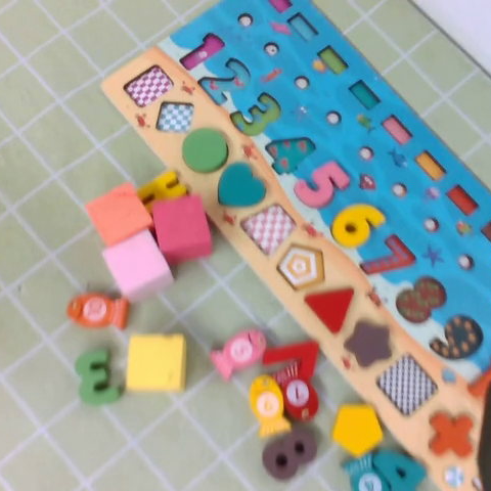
Question: Is it untrue that the pink fish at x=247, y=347 is not left of the yellow cube at x=155, y=355?
Answer: no

Question: Knock the yellow cube at x=155, y=355 into the pink fish: which way does the pink fish go on camera, left or right?
Answer: right

